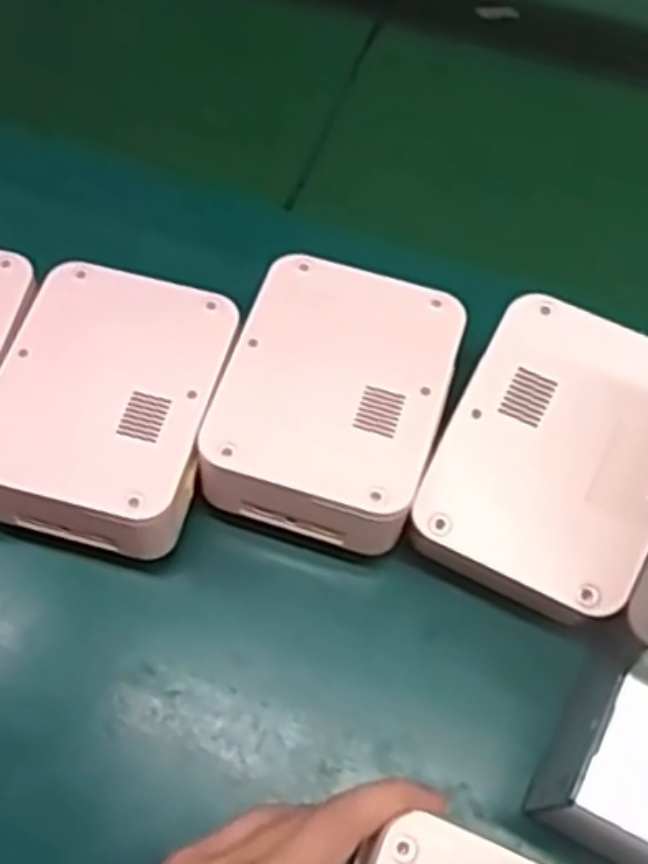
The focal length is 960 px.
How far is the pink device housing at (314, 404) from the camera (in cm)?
46.4
